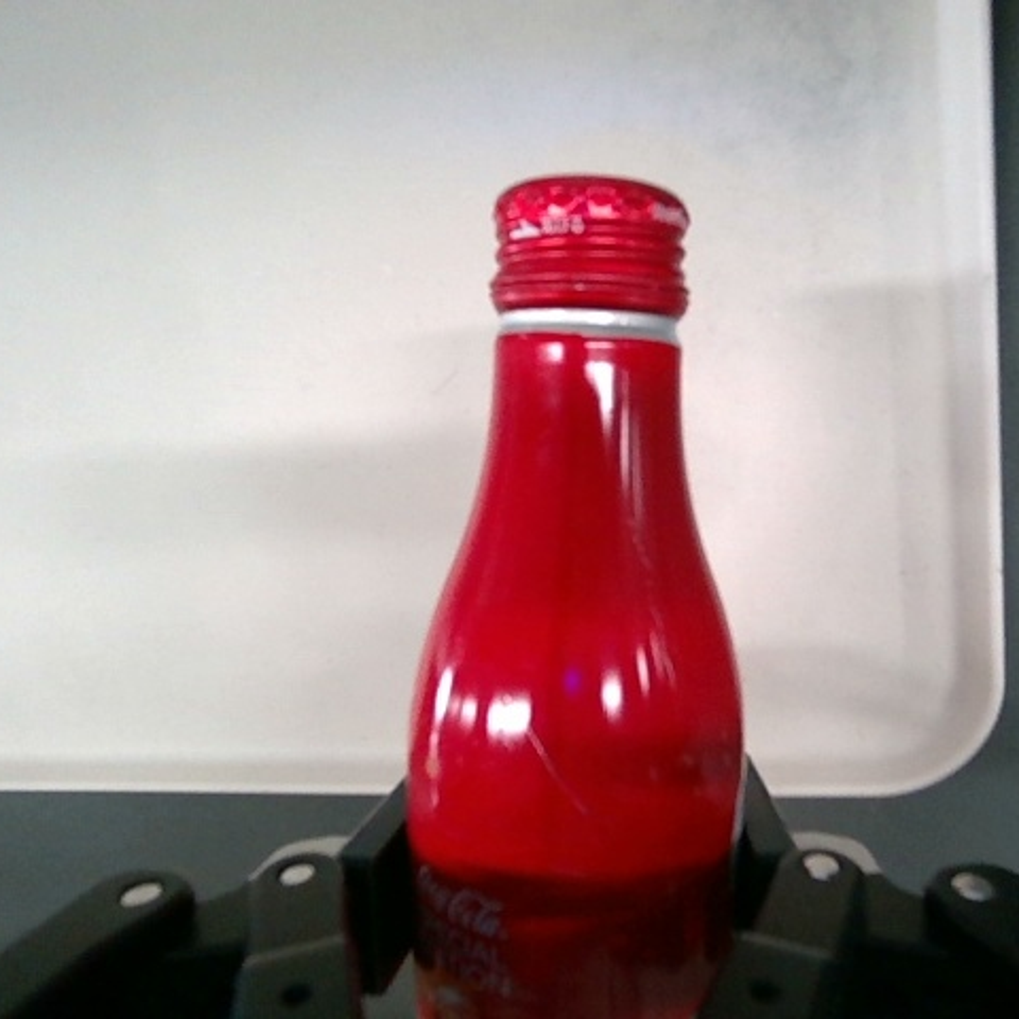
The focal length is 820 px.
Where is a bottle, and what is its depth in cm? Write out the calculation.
Position in the image: (574, 635)
Endpoints: (442, 597), (716, 597)
Apparent size = 716 - 442 = 274 px
Physical size ≈ 3.8 cm
Depth = focal length · physical size / apparent size = 820 · 3.8 / 274 = 11.4 cm
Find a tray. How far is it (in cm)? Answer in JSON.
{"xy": [194, 423], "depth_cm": 24.5}
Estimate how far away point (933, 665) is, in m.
0.22
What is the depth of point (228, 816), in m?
0.28
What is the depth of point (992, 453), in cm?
20.8
